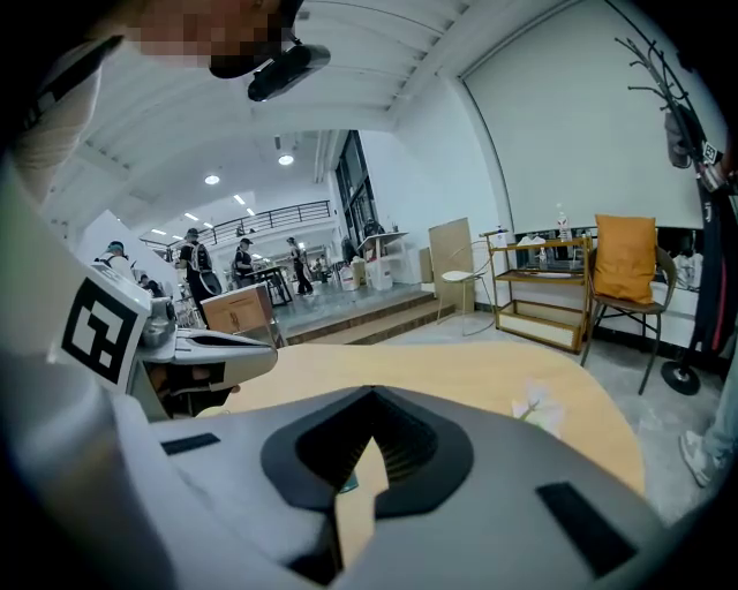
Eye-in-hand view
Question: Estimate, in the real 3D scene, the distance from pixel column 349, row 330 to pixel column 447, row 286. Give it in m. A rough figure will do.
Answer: 1.2

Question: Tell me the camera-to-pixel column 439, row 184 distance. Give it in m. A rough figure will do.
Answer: 1.7

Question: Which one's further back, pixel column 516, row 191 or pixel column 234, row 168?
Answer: pixel column 234, row 168

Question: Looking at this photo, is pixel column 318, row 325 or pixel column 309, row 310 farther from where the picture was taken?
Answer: pixel column 309, row 310

